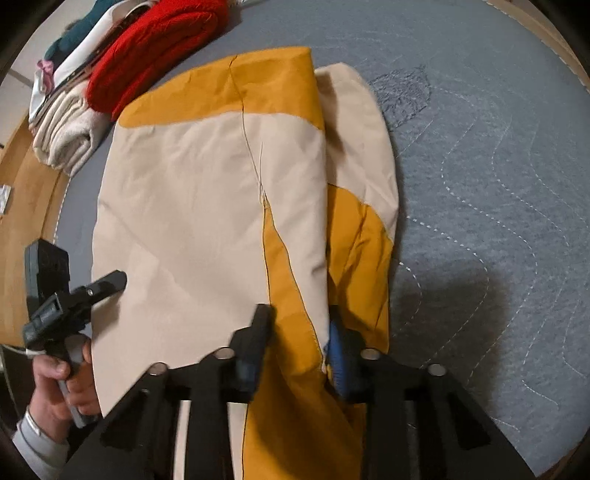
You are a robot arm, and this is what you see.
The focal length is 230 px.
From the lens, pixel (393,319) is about 0.14 m away.
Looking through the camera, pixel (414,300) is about 0.13 m away.
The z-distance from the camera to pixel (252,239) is 0.14 m.
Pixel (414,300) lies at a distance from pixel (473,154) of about 0.13 m.
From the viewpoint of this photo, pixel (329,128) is 0.15 m away.
